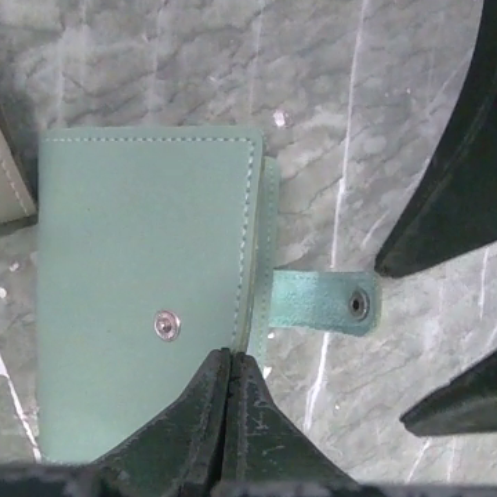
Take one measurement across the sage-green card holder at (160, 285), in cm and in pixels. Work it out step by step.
Physical size ≈ 10.6 cm
Edges: (37, 295), (377, 290)
Size in the image = √((377 - 37)² + (295 - 290)²) = 340 px
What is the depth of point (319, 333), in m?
0.236
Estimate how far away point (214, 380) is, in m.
0.119
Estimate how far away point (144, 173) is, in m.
0.161
